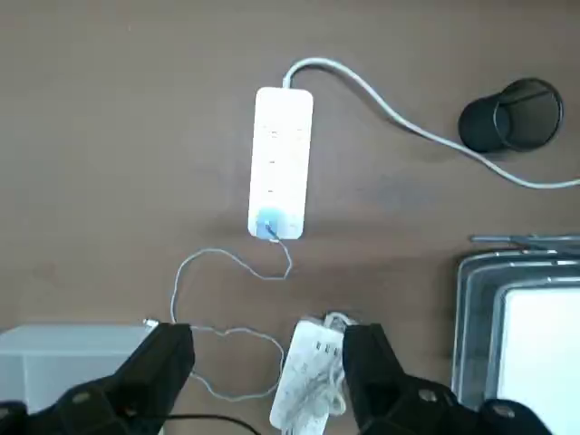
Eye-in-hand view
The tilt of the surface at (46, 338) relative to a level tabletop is 84 deg.
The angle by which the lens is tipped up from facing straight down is 8 deg.
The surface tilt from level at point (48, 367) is 0 deg.
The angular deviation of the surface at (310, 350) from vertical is 81 deg.
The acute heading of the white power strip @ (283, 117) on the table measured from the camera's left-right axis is 85 deg.
